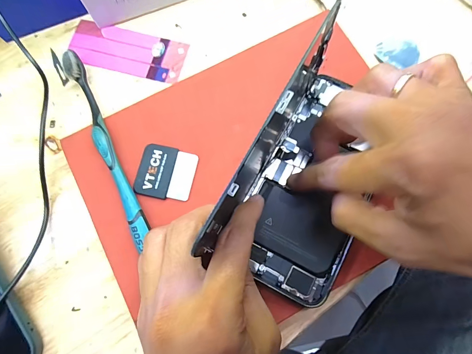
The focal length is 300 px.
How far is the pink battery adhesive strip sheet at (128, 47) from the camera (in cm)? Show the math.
Edge pixels: (71, 38), (183, 64)
Real span ≈ 9.9 cm
Span in pixels = √((183 - 71)² + (64 - 38)²) = 115 px
Distance from the camera = focal length · real span / span in pixels = 300 · 9.9 / 115 = 25.8 cm
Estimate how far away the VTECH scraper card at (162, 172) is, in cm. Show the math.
Edge pixels: (138, 166), (193, 181)
Real span ≈ 4.3 cm
Span in pixels = √((193 - 138)² + (181 - 166)²) = 57 px
Distance from the camera = focal length · real span / span in pixels = 300 · 4.3 / 57 = 22.6 cm
